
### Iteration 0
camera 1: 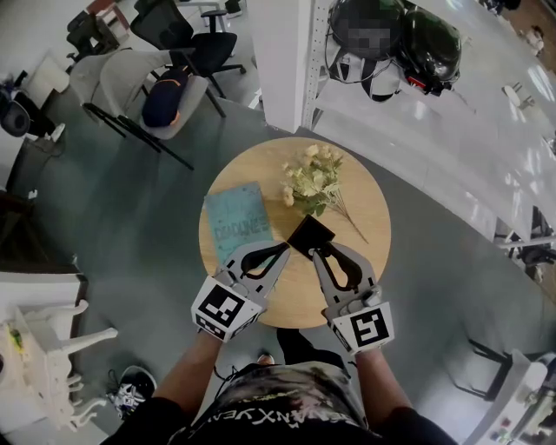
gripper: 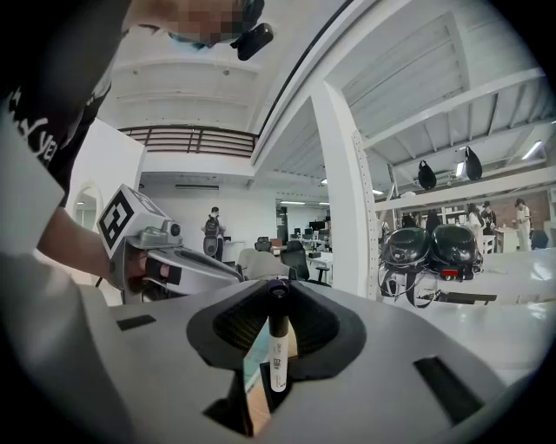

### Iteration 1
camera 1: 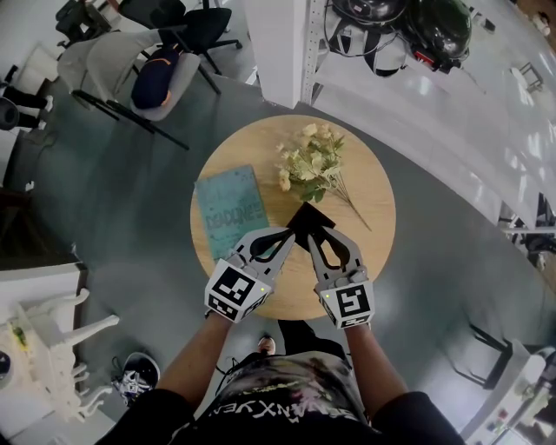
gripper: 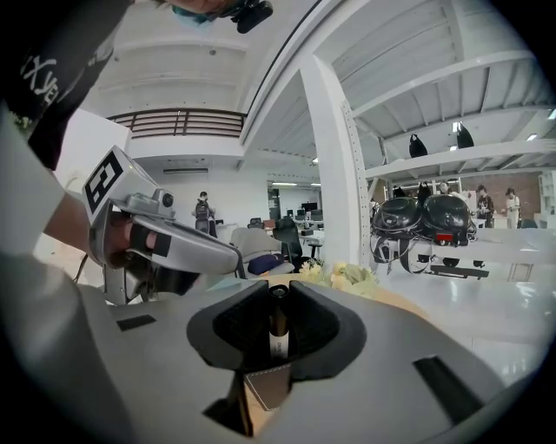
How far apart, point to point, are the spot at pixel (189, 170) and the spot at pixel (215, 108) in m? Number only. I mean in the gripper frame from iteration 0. 3.93
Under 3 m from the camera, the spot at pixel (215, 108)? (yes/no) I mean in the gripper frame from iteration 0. No.
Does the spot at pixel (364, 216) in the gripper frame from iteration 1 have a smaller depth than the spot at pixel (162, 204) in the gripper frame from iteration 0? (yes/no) Yes.
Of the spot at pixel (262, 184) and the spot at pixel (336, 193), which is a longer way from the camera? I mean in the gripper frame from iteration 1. spot at pixel (262, 184)
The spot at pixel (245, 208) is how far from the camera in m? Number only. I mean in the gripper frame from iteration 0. 4.14
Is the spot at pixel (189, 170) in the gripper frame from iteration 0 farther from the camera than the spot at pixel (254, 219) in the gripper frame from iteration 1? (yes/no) No.
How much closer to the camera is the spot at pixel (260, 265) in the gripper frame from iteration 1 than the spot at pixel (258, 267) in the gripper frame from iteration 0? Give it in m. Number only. 0.25
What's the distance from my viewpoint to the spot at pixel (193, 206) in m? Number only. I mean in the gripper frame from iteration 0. 3.47
